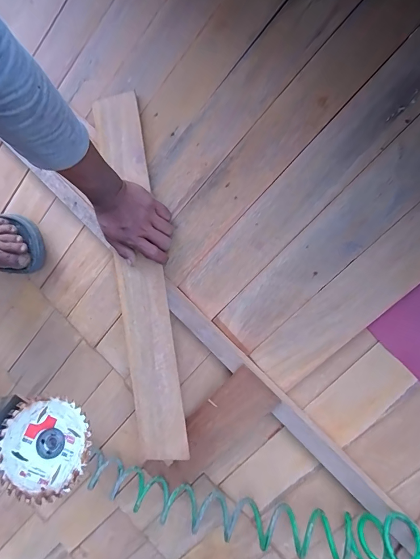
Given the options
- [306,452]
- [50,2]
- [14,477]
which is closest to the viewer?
[14,477]

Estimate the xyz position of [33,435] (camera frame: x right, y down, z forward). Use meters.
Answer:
(-0.182, 0.161, 0.340)

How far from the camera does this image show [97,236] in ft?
1.854

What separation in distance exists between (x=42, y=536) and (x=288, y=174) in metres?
0.864

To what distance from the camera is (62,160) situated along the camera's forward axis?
404 mm

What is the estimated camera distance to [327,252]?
474 millimetres

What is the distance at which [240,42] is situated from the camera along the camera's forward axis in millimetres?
484

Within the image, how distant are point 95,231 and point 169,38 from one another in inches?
13.01

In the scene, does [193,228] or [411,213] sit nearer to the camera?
[411,213]

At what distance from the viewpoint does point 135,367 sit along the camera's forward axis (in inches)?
21.34

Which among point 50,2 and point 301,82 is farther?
point 50,2

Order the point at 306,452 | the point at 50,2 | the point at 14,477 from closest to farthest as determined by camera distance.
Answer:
the point at 14,477 < the point at 306,452 < the point at 50,2

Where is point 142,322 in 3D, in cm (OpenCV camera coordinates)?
(-10.9, 6.9, 53.2)

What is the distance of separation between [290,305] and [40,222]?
0.482m

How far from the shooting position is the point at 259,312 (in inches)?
19.99

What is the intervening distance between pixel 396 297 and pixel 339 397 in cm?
16.8

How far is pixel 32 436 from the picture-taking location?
0.338 metres

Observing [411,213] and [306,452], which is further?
[306,452]

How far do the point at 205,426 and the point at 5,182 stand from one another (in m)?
0.609

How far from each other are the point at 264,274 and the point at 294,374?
6.32 inches

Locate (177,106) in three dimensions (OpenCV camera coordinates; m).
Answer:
(-0.051, -0.276, 0.527)

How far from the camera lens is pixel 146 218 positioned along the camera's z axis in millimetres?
508

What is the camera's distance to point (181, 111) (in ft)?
1.729
